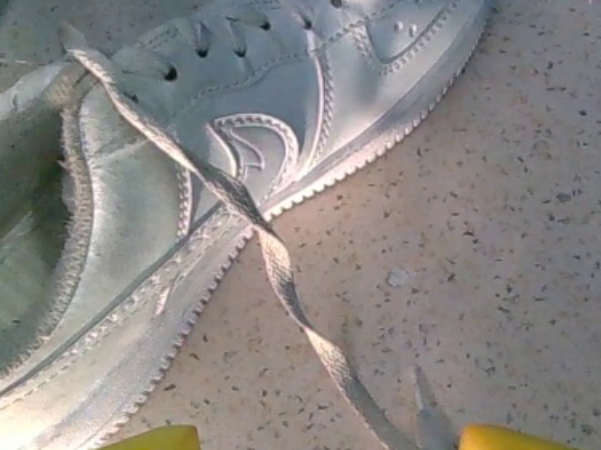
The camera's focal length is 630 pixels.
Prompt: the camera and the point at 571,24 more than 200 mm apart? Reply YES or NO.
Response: YES

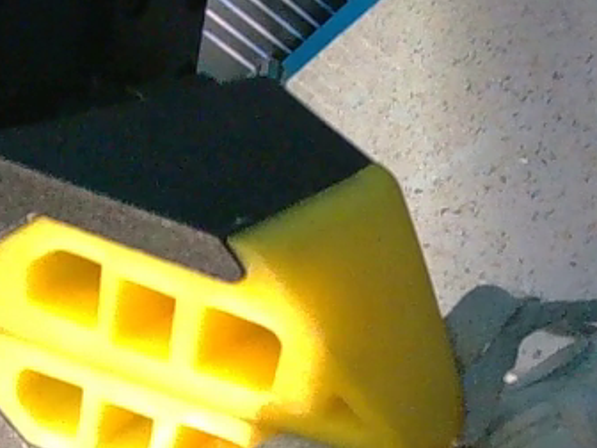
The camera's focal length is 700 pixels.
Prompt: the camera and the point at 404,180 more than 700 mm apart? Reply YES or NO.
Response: NO

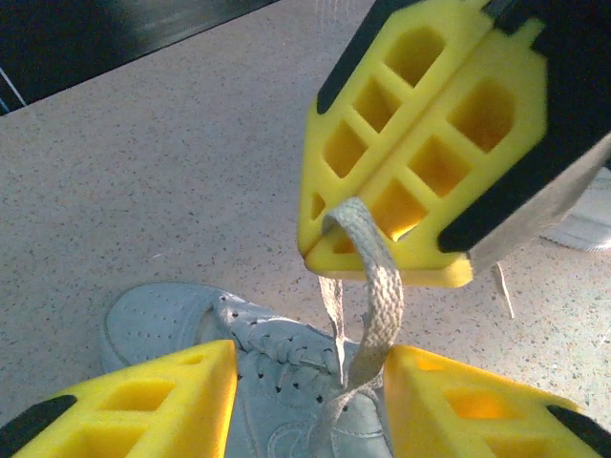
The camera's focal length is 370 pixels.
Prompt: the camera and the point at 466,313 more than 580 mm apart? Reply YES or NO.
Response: NO

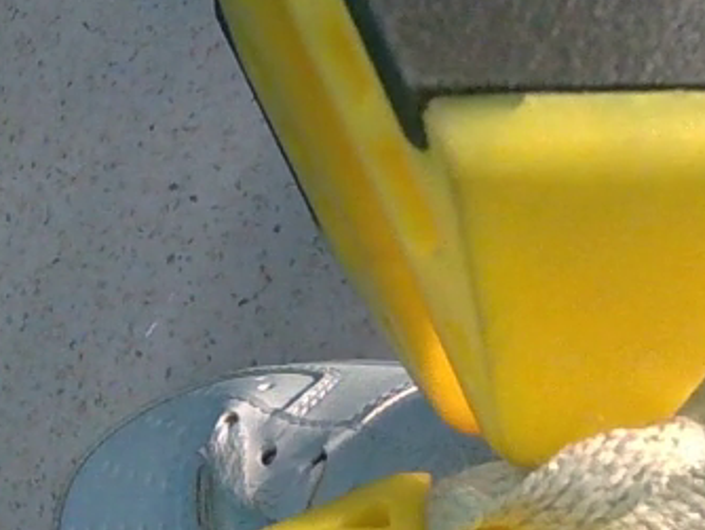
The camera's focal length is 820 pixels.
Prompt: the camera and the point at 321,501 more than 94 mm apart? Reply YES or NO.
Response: YES

